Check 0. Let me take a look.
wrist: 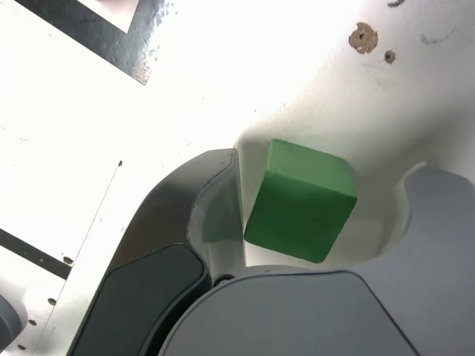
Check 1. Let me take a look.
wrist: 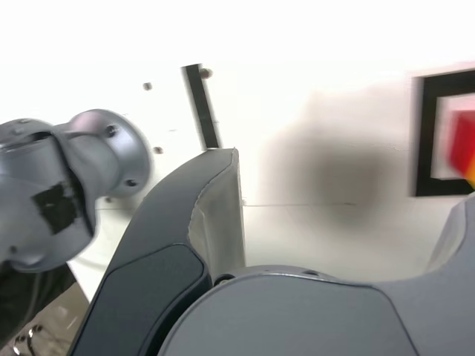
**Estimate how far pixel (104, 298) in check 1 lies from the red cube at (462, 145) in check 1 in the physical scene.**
approximately 247 mm

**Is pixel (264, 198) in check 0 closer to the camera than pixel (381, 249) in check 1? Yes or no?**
yes

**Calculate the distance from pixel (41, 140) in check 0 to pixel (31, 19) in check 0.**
approximately 68 mm

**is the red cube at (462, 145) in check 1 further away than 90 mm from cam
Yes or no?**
yes

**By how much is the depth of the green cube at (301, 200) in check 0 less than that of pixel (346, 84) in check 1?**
115 mm

